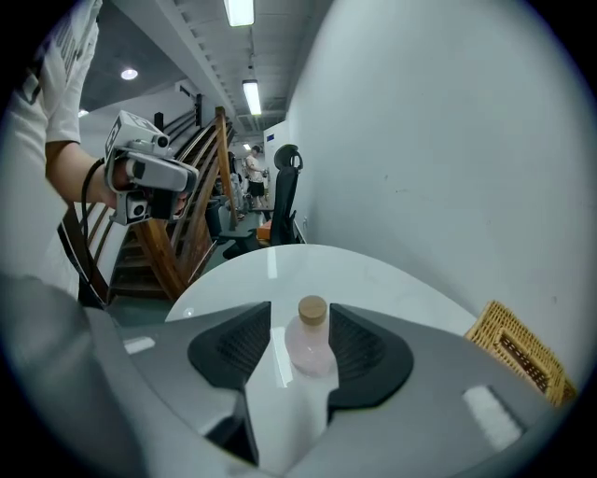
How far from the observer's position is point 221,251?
6.395ft

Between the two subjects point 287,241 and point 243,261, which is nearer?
point 243,261

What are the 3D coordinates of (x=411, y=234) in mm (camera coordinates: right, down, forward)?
(314, -2, 343)

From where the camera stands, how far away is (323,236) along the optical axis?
1.140m

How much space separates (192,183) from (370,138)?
0.592 m

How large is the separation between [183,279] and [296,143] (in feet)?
7.189

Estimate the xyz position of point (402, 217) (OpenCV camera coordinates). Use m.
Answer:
(0.305, -0.054, 0.373)

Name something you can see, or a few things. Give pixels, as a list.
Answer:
- bottle (310, 342)
- basket (522, 359)

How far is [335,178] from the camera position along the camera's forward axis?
81.5 cm

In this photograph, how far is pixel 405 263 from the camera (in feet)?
1.215

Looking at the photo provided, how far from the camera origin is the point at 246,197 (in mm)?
3745

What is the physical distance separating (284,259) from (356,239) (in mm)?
400

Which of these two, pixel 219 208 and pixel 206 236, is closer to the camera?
pixel 206 236

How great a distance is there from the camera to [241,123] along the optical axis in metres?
3.031

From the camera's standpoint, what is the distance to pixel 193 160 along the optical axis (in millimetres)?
1310

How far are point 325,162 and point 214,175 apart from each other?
2103mm

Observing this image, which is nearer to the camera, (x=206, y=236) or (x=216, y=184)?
(x=206, y=236)

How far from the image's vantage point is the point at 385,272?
0.333 meters
